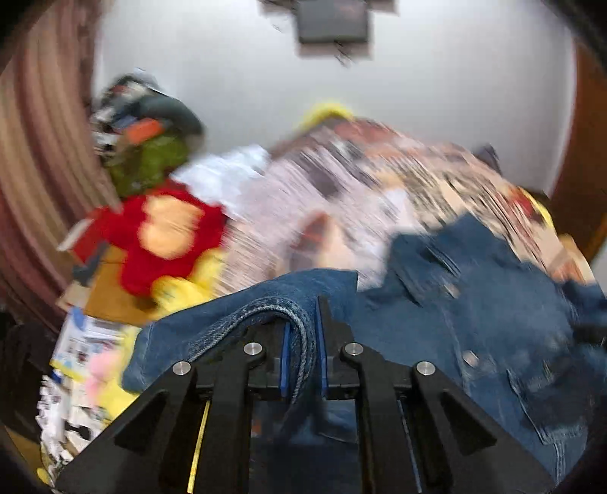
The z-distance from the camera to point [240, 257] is 367 mm.
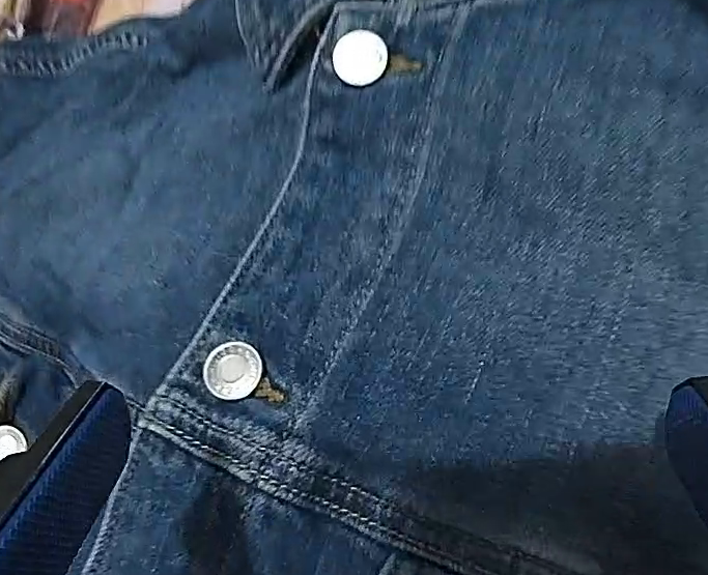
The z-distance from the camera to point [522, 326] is 149 mm.
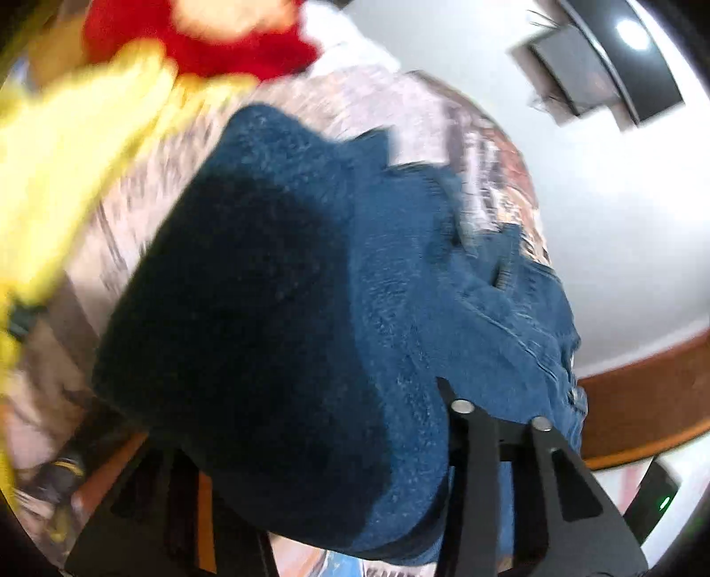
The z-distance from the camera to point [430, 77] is 391 mm.
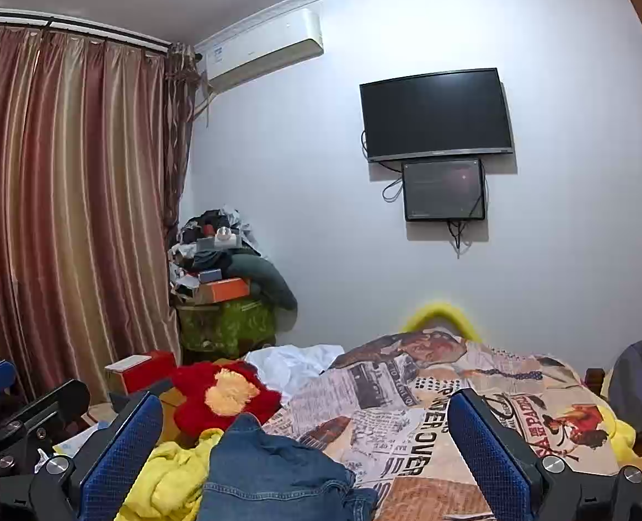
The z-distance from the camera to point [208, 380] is 815 mm.
